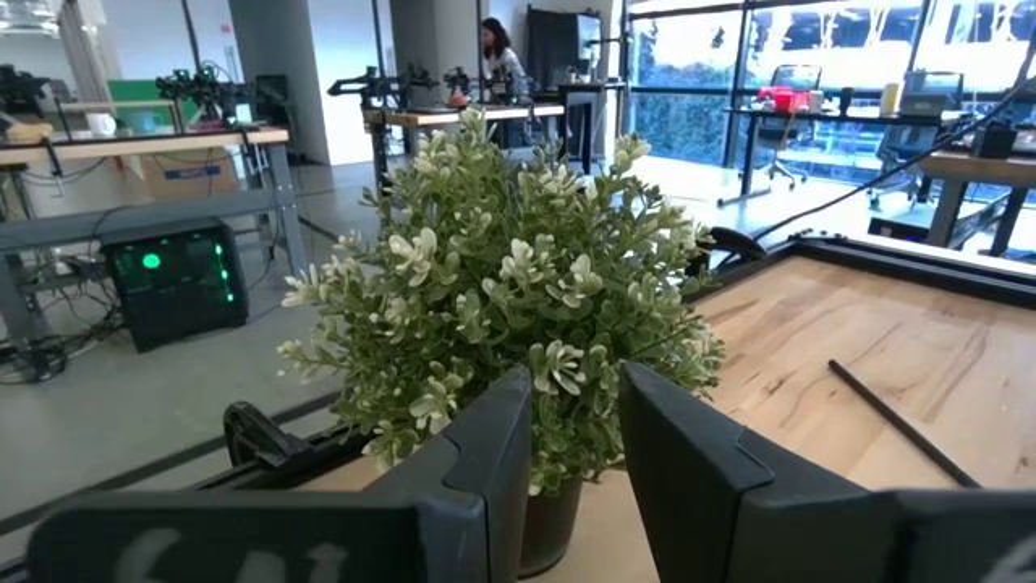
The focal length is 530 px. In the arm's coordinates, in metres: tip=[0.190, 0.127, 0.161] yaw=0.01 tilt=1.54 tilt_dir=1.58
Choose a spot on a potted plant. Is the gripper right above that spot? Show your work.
Potted plant: at (504, 292)
Spot straight below the gripper: below the image
Offset right in the image ≈ -0.017 m
Offset up in the image ≈ 0.077 m
Image right, in the arm's axes = (cos(yaw), sin(yaw)) = (cos(0.01), sin(0.01)) = (1.000, 0.010)
Image up, in the arm's axes = (-sin(yaw), cos(yaw)) = (-0.010, 1.000)
Move = offset right * image right + offset up * image up = -0.017 * (1.000, 0.010) + 0.077 * (-0.010, 1.000) = (-0.018, 0.077) m
Goal = tip + move = (0.190, 0.127) + (-0.018, 0.077) = (0.172, 0.204) m
Length of the move = sqrt((-0.018)^2 + 0.077^2) = 0.079 m
Lined up (within 0.02 m)? 0.079 >= 0.02, so no
